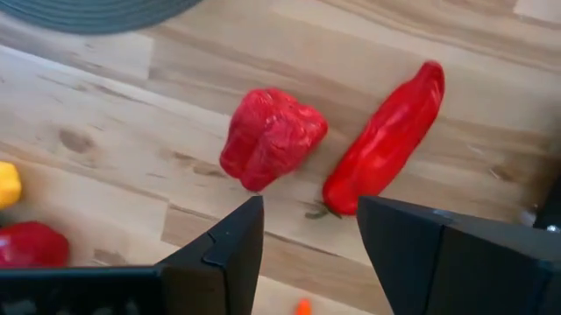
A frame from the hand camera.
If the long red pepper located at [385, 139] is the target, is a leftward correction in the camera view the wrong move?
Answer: yes
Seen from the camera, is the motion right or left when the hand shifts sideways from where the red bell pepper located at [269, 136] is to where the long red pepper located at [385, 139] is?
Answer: right
